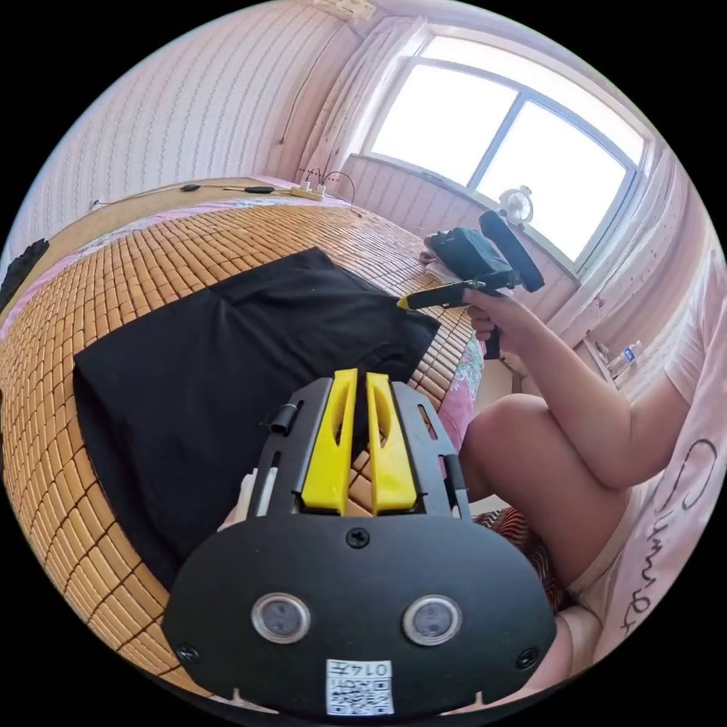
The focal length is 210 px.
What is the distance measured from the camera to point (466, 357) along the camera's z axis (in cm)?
36.2

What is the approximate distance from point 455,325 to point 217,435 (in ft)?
1.453

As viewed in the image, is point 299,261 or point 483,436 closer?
point 483,436

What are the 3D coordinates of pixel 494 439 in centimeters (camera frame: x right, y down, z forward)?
(18.9, 10.1, 27.2)

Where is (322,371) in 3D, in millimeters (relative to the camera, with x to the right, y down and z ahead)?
(-47, 1, 228)

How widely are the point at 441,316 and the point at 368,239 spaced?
0.399 m

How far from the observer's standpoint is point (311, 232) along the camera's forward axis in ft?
1.664

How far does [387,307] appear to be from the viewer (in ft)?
1.156

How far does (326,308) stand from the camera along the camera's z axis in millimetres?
297

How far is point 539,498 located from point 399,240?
907 mm

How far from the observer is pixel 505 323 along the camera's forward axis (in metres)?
0.239

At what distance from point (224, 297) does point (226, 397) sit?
16.0 cm

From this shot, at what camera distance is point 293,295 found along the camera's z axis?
0.951ft

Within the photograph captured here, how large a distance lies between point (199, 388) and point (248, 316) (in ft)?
0.378

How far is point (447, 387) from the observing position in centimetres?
28.4

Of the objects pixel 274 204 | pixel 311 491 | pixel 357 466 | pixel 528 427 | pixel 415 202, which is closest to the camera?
pixel 311 491

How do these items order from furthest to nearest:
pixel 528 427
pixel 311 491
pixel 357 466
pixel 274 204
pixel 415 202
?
pixel 415 202, pixel 274 204, pixel 528 427, pixel 357 466, pixel 311 491

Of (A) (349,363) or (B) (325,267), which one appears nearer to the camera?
(A) (349,363)

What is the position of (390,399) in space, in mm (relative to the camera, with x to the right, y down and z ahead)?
(12, 14, 101)

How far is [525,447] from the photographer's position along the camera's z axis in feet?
0.764

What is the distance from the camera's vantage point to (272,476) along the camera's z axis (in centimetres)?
6.5

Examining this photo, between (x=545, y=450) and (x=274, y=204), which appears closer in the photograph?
(x=545, y=450)

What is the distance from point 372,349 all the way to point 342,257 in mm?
299
